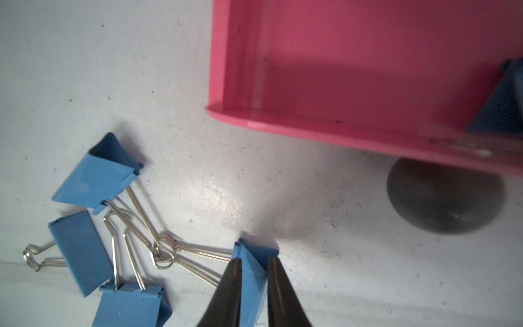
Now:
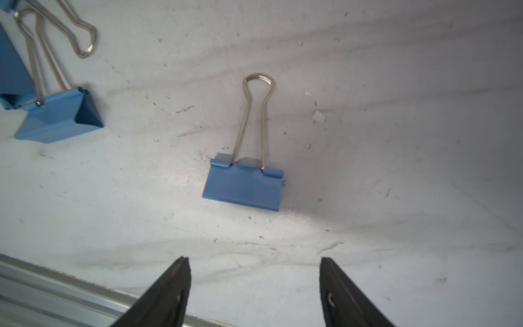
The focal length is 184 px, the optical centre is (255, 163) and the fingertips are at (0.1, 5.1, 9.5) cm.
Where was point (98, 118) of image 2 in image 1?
[169, 308]
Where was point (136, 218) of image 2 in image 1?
out of view
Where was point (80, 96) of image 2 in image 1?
[158, 301]
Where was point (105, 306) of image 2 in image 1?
out of view
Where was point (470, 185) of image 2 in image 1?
out of view
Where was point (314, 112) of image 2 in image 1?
out of view
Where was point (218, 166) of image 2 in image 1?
out of view
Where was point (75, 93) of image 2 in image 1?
[154, 299]
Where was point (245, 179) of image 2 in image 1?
out of view
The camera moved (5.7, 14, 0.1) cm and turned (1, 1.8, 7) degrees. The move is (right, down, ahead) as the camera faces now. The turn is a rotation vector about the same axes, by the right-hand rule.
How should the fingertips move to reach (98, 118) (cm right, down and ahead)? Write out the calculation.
In image 1: (169, 308)
Lens distortion: small
Corrected for the turn = (169, 308) rotated by (-1, -1.8, -7) degrees = (180, 325)
Disparity in y = 325 - 118 = 207 px
Pixels from centre = 325 - 163 = 162 px
Depth = (focal length * move down - pixels from centre * move ahead) / disparity = (184 * 14 - 162 * 0.1) / 207 = (2576 - 16.2) / 207 = 2559.8 / 207 = 12.4 cm
Right of the camera ≈ -10.7 cm
Down from the camera ≈ -2.9 cm
Offset = (right, down, depth) - fingertips = (-10.7, -2.9, 12.4) - (0.1, 5.1, 9.5) = (-10.8, -8.0, 2.9) cm
If I closed now, would that point be between the fingertips? no
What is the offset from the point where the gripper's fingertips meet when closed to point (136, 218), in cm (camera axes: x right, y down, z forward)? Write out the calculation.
In image 1: out of view, so can't triangulate
Depth by eye ≈ 14.7 cm
Right of the camera ≈ -9.6 cm
Down from the camera ≈ 4.1 cm
Offset = (right, down, depth) - fingertips = (-9.6, 4.1, 14.7) - (0.1, 5.1, 9.5) = (-9.7, -1.0, 5.2) cm
If I closed now, would that point be between the fingertips? no
